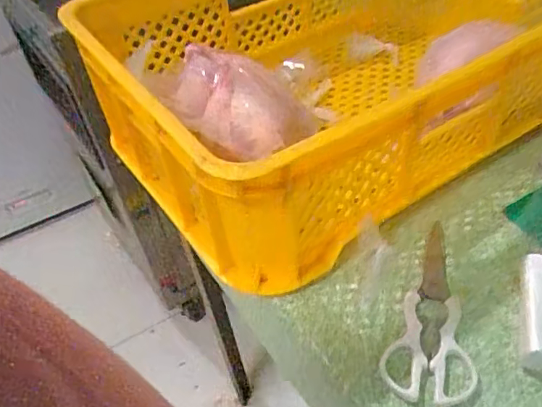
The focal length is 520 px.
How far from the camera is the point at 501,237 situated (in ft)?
1.679

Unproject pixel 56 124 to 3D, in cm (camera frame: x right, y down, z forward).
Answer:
(-46.6, -16.6, 121.8)

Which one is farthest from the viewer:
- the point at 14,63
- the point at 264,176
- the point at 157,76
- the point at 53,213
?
the point at 53,213

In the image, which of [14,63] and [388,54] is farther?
[14,63]

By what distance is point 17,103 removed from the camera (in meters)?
1.217

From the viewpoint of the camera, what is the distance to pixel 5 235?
1389 mm

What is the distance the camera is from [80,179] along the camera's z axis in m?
1.296

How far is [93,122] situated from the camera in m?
0.975

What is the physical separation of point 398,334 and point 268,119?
0.759ft

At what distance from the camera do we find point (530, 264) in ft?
1.552

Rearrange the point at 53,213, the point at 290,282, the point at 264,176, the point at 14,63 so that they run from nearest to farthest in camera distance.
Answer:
the point at 264,176
the point at 290,282
the point at 14,63
the point at 53,213

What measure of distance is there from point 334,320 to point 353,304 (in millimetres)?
25

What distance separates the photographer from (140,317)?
4.360ft

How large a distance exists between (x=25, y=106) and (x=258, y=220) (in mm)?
946

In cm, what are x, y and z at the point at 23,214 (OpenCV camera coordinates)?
(-61.3, 3.3, 136.9)

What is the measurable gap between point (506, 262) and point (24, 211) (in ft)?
3.983

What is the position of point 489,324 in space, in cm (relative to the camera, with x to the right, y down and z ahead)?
(19.5, 10.8, 44.4)

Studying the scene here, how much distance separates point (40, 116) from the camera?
1.220 metres

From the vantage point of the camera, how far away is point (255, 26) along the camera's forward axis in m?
0.695

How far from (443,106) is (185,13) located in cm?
30.7

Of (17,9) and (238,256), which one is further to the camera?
(17,9)

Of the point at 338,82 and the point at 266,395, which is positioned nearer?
the point at 338,82

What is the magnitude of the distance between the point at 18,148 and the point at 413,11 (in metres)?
0.931
